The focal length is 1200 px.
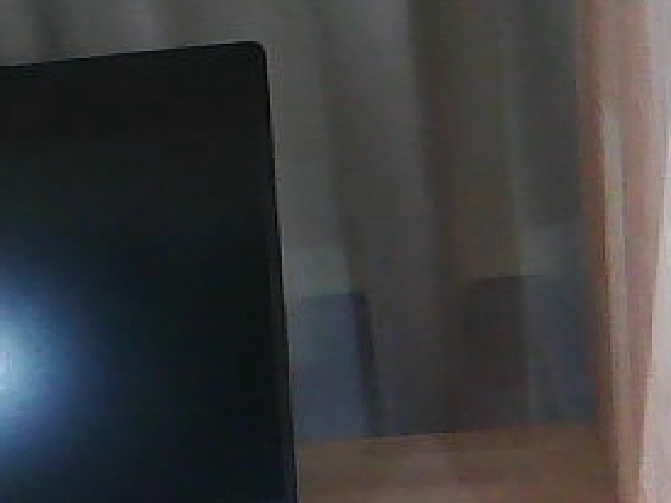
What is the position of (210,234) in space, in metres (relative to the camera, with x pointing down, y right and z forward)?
(-0.007, -0.052, 0.518)

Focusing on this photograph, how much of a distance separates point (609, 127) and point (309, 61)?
0.219 meters

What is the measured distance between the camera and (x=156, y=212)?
52.2 centimetres

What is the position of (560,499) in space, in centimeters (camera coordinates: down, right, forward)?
(11.2, 10.2, 53.4)

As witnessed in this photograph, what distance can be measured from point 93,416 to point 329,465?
138mm

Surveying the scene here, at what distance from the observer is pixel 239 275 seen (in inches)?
20.26

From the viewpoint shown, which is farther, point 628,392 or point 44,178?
point 44,178

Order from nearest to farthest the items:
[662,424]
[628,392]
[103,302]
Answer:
[662,424], [628,392], [103,302]

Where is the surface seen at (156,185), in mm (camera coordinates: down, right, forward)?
(-28, -76, 524)

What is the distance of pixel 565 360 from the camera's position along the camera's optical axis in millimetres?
646

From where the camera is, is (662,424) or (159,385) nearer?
(662,424)

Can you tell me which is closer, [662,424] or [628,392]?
[662,424]

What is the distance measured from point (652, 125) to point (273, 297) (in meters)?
0.213

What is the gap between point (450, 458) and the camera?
1.956 feet

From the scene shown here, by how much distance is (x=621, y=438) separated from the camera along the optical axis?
48.5cm

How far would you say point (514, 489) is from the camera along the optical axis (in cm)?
55.1

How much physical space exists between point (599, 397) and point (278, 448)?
17.1cm

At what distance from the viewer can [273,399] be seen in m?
0.508

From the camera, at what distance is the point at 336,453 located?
62.3cm

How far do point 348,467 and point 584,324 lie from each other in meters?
0.146

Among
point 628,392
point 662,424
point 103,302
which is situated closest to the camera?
point 662,424

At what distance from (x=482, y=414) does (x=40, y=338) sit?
0.248 meters

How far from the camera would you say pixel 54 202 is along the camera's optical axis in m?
0.528
